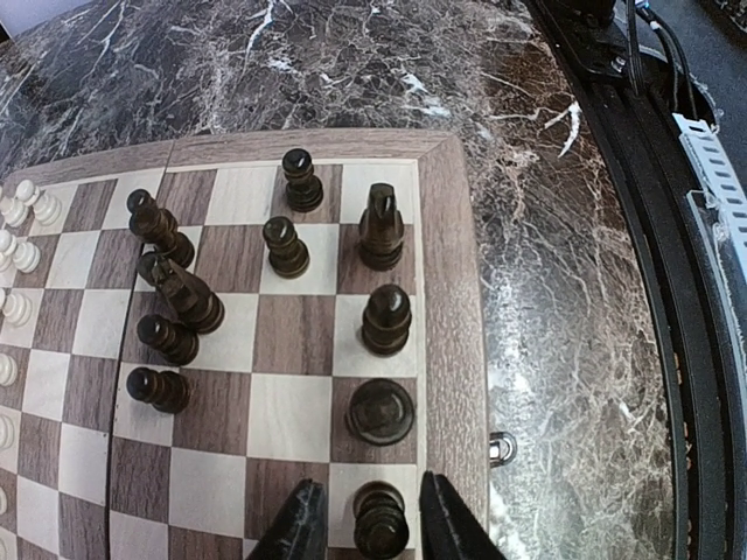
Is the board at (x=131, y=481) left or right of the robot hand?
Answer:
Left
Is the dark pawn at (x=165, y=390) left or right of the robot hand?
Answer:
Left
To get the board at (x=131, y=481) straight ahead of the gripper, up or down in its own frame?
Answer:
Down
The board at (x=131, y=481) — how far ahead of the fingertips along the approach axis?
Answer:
1.8 centimetres
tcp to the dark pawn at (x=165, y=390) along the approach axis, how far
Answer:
3.2 centimetres
